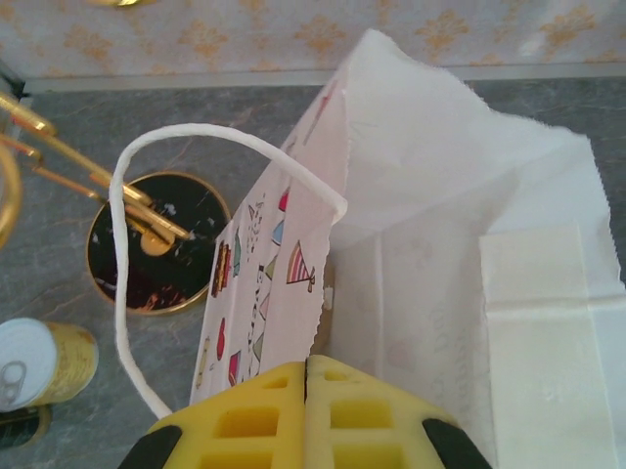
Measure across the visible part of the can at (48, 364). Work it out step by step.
True size ≈ 7.1 cm
Opposite edges: (48, 322), (48, 403)
Size in pixels = 403 - 322 = 81 px
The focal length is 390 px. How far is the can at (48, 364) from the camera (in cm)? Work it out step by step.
Depth = focal length · true size / size in pixels = 390 · 7.1 / 81 = 34.2 cm
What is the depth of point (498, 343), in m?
0.18
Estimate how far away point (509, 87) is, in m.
0.46
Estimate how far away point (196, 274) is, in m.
0.39
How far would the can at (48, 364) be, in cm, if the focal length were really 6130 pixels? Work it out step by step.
Depth = focal length · true size / size in pixels = 6130 · 7.1 / 81 = 537.3 cm
